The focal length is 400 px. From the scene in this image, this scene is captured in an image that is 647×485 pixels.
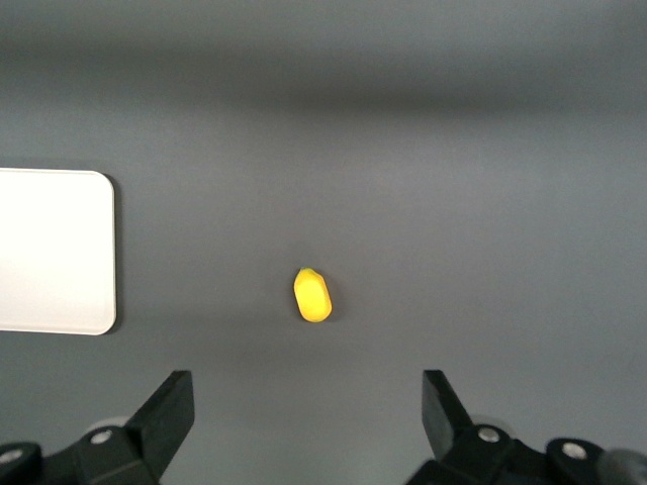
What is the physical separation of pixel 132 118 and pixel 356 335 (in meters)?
0.449

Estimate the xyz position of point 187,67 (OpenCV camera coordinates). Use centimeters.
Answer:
(-19.7, -24.0, 56.0)

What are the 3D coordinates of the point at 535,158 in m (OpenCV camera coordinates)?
(0.287, -0.114, 0.563)

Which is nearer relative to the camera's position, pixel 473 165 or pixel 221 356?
pixel 473 165

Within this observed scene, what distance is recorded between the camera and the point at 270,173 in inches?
22.57

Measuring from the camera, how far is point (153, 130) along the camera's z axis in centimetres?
57.2

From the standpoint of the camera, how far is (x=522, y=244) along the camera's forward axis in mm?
576

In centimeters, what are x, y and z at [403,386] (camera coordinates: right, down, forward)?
(11.2, 22.2, 60.6)

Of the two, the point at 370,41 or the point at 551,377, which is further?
the point at 551,377

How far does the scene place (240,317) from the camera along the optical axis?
59.9 cm

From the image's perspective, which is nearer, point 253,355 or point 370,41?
point 370,41

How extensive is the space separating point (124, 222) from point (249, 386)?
30.6cm

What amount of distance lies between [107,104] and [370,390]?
0.565 metres

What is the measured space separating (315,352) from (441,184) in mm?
307

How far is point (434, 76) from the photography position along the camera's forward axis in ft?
1.808

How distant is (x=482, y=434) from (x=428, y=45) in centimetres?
55.2

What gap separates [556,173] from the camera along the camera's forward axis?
22.24 inches

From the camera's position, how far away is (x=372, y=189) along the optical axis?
0.572 metres

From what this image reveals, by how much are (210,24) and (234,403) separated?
0.551 m

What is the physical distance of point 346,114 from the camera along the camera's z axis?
560mm

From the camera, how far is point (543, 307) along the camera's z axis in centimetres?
58.8
